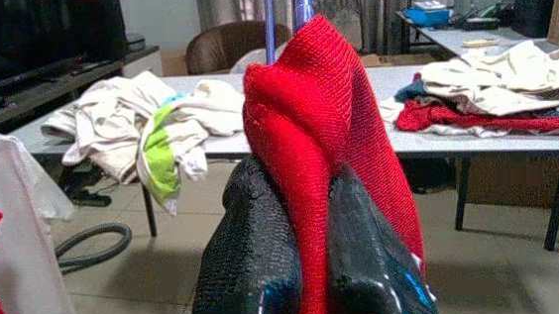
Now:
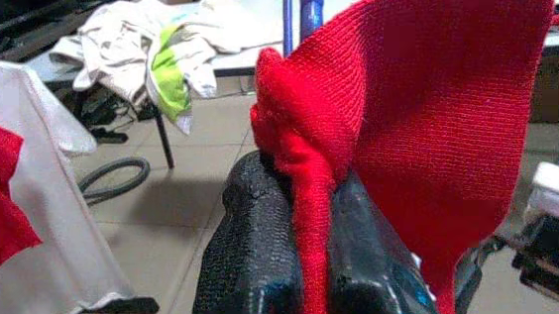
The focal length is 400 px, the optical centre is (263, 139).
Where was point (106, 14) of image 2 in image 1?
[103, 89]
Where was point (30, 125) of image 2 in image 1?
[11, 199]
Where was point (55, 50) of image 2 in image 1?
[47, 122]
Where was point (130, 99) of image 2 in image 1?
[119, 178]
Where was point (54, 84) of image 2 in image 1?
[42, 156]
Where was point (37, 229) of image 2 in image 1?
[7, 311]
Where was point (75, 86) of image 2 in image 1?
[64, 161]
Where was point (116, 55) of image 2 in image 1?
[109, 132]
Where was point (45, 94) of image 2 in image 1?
[31, 166]
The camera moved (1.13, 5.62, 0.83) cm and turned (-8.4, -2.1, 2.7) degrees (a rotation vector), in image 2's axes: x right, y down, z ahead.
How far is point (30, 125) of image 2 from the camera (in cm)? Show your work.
Match in image 1: (11, 199)
Lens distortion: small
With the camera's turn undone = (11, 199) rotated by (8.4, 2.1, -2.7) degrees = (36, 150)
Shift in y = 150 - 125 = 25 px
Pixels from centre = 150 - 139 = 11 px
Depth = (focal length * move down - pixels from centre * move ahead) / shift = (400 * 5.62 - 11 * 0.83) / 25 = (2248 - 9.13) / 25 = 2238.87 / 25 = 89.6 cm
